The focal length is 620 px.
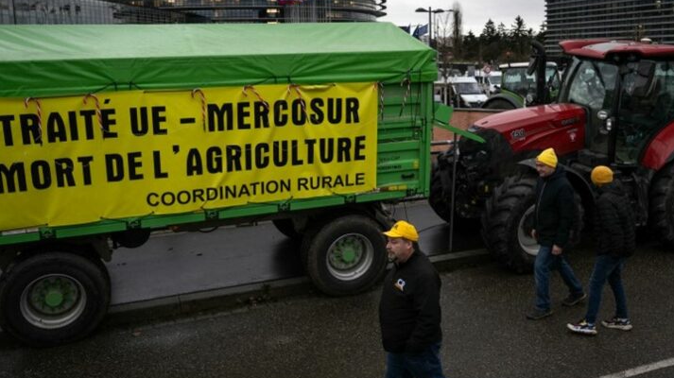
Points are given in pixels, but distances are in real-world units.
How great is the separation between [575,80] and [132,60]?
6.00 meters

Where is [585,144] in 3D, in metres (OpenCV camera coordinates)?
(3.50, -0.63, 8.42)

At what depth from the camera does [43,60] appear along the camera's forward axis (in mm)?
5985

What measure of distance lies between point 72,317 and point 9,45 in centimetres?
277

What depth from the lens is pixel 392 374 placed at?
4.36 metres

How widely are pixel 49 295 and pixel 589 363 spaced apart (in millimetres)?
5288

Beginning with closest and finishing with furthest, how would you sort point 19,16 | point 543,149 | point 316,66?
point 316,66 → point 543,149 → point 19,16

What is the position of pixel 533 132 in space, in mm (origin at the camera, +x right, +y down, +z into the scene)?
(2669, -765, 8165)

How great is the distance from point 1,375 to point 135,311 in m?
1.42

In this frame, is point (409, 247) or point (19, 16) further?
point (19, 16)

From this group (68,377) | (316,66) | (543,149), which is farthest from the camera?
(543,149)

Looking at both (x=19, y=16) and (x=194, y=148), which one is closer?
(x=194, y=148)

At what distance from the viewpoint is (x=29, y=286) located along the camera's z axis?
20.8ft

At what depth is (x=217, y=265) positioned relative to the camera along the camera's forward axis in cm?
842

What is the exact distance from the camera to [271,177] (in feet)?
22.7

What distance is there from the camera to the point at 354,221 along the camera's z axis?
7325mm

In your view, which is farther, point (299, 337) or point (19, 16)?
point (19, 16)

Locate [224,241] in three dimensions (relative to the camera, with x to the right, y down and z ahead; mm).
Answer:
(-1682, 791, 9505)

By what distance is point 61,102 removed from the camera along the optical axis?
611cm

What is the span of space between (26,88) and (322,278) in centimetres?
358

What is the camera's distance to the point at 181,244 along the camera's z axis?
938cm

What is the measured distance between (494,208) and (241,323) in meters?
3.30

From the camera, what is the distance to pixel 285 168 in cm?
695
